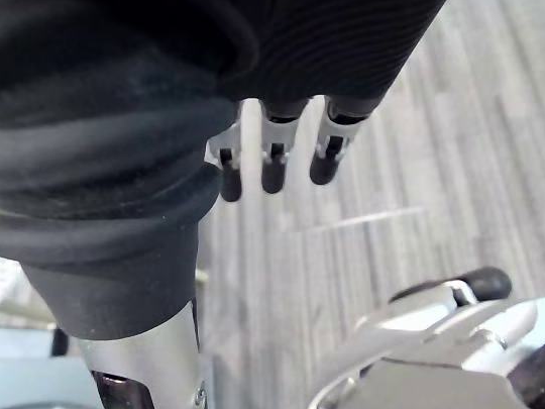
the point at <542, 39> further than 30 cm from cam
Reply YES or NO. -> YES.
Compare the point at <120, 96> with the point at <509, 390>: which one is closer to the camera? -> The point at <120, 96>.
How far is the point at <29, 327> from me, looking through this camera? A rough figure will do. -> 79 cm.
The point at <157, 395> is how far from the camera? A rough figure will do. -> 7 cm.
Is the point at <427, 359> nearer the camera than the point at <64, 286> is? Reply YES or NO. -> NO.
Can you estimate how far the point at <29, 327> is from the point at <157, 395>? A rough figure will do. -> 99 cm.
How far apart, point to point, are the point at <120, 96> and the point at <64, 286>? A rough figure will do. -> 4 cm.
